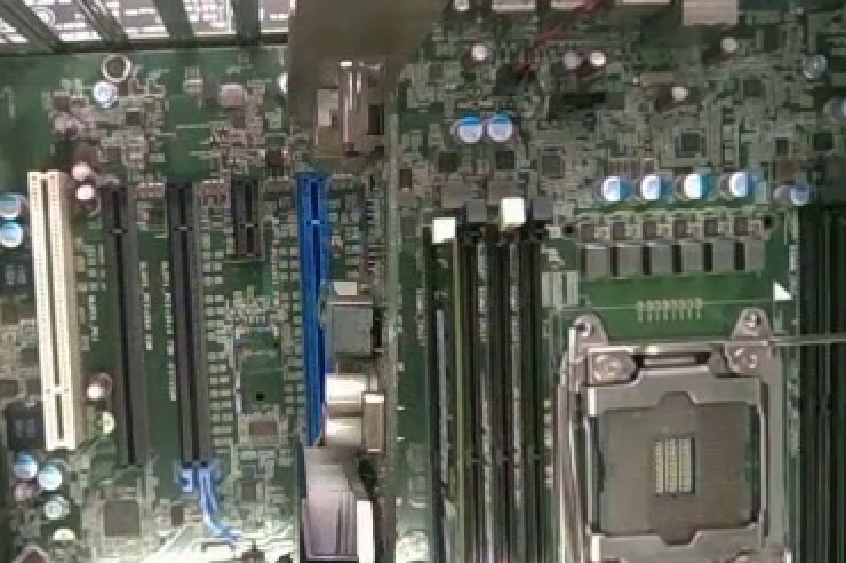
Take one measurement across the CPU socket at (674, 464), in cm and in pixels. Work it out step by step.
Real size ≈ 7.6 cm
Edges: (555, 469), (782, 461)
Apparent size = √((782 - 555)² + (469 - 461)²) = 227 px
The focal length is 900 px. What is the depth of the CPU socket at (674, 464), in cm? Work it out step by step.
Depth = focal length · real size / apparent size = 900 · 7.6 / 227 = 30.1 cm
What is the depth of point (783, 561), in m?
0.299
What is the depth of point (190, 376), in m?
0.290
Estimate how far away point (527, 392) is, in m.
0.293
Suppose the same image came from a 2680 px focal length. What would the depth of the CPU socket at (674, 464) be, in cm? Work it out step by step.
Depth = focal length · real size / apparent size = 2680 · 7.6 / 227 = 89.7 cm
